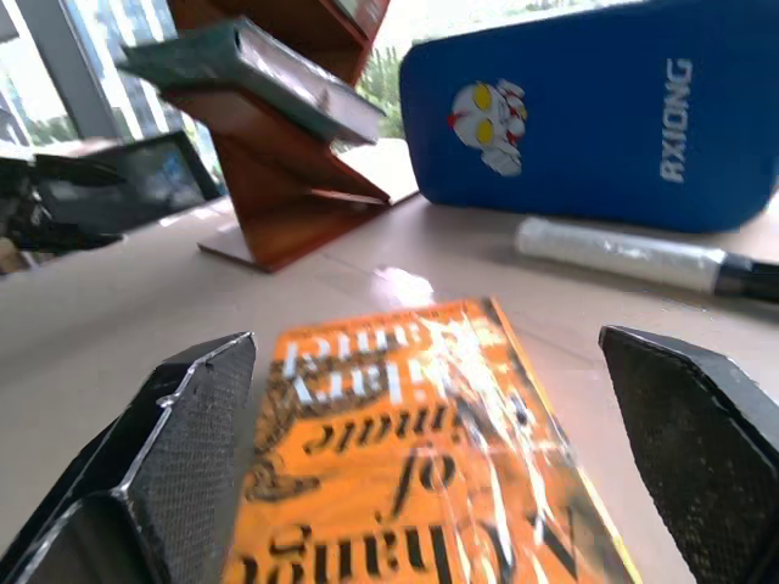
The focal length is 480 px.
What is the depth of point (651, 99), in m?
0.344
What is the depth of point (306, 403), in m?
0.256
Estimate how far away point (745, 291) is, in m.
0.292
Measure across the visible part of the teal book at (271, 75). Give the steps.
Physical size ≈ 20.2 cm
Edge pixels: (155, 41), (376, 107)
Size in pixels = √((376 − 155)² + (107 − 41)²) = 231 px
